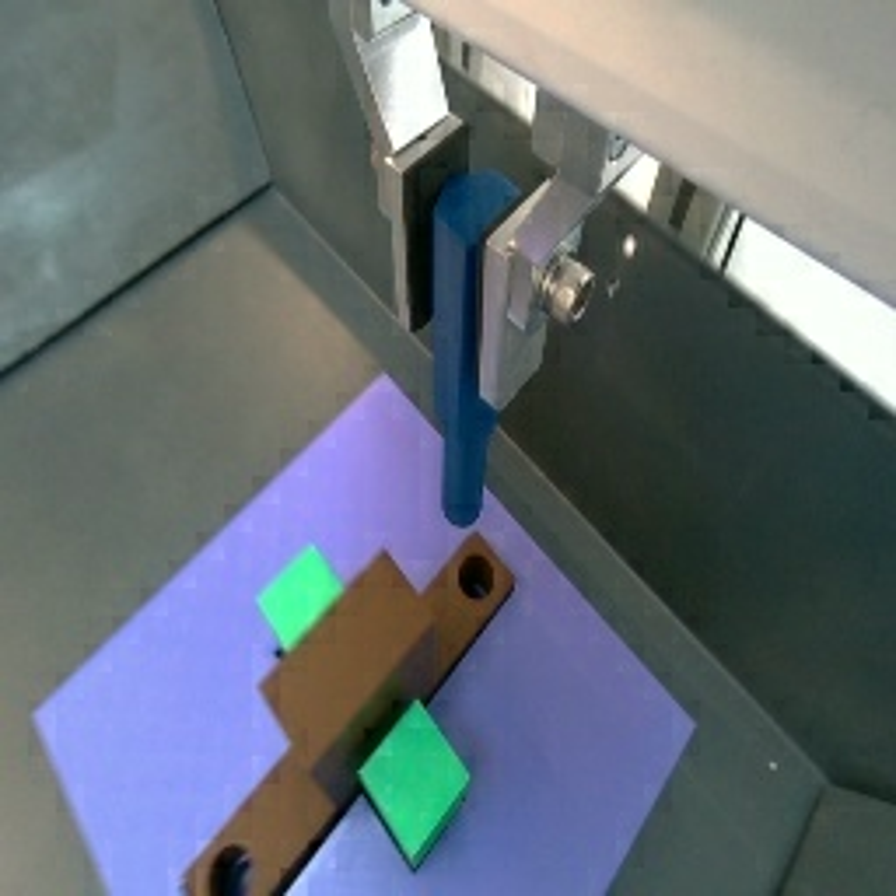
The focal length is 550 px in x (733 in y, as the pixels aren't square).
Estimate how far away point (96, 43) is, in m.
0.43
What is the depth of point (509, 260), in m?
0.12
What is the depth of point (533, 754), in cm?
26.0
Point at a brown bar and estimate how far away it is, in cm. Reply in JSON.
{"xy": [355, 719], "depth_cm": 19.2}
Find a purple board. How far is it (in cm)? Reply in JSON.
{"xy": [593, 740], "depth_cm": 26.2}
